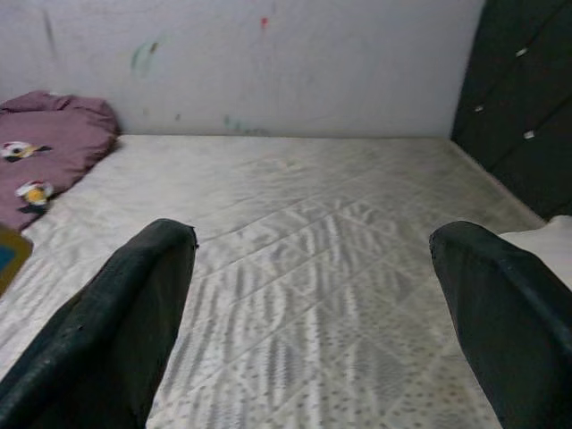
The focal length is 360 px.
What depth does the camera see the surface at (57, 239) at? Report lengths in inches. approx. 32.6 in
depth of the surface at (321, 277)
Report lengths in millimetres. approx. 719 mm
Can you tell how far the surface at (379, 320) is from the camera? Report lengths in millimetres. approx. 630 mm
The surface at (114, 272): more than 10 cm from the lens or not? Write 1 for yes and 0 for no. 0
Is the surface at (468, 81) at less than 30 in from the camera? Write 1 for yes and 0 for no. 0
